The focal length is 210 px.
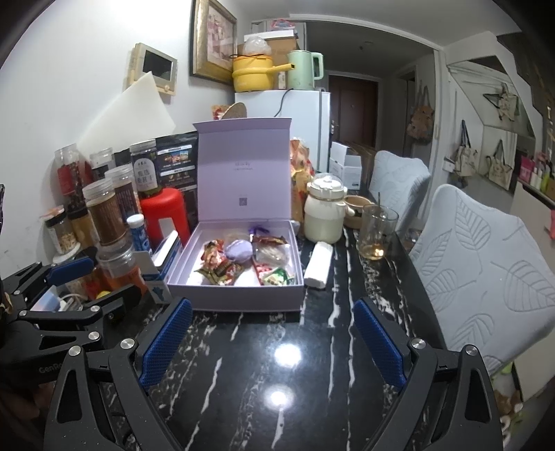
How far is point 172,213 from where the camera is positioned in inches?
15.56

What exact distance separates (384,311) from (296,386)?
20.5 cm

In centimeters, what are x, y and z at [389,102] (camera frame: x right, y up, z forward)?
(191.6, 222.1, 263.6)

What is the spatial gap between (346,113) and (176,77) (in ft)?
11.572

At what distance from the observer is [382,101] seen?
282.2cm

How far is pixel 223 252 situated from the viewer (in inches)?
17.27

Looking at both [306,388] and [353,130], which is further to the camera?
[353,130]

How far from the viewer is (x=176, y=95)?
2.047 feet

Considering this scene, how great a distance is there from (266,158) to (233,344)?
394 mm

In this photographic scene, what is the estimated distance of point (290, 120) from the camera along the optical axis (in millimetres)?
427

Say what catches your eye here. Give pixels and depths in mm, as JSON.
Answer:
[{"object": "rounded purple soft pouch", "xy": [237, 249], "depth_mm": 423}, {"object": "cream ceramic pot", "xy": [325, 215], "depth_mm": 459}, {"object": "red canister", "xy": [163, 215], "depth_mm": 382}, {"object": "white roll", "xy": [318, 265], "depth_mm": 415}, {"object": "matte lilac cardboard box", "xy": [236, 295], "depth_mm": 319}, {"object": "glossy black white-veined marble table", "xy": [242, 381], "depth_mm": 232}]

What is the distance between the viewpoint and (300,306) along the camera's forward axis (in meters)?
0.337

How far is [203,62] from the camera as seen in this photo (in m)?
0.643

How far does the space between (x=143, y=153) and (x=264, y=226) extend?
1.040ft

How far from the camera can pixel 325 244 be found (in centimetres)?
47.4

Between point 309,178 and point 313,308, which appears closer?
point 313,308

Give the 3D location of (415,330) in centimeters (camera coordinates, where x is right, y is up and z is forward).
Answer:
(24.4, -16.1, 28.1)

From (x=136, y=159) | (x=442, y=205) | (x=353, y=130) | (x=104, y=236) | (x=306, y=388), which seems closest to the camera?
(x=306, y=388)
